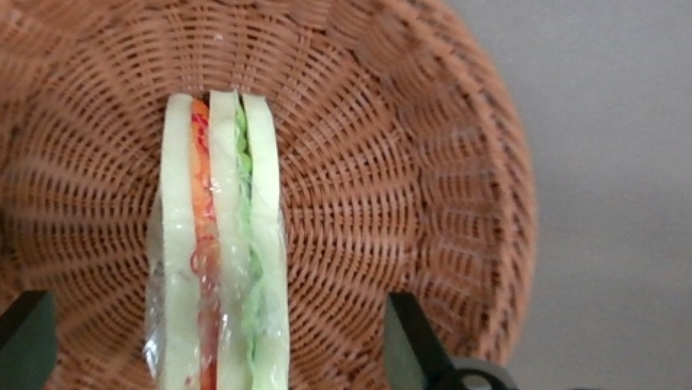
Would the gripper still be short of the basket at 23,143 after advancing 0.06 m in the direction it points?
yes
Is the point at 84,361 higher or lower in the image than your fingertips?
lower
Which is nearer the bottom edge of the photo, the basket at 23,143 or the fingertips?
the fingertips
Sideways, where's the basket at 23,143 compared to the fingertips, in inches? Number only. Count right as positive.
-4.3
